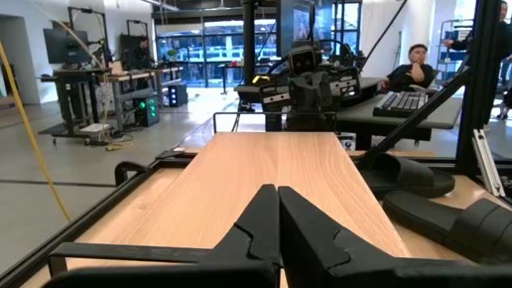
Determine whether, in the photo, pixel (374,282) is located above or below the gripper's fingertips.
Below.
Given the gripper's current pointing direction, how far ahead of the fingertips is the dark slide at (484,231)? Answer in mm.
254mm.
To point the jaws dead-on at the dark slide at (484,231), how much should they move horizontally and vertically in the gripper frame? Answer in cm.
Right 29.8cm, down 19.8cm.
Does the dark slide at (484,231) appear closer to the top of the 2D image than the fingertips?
No.
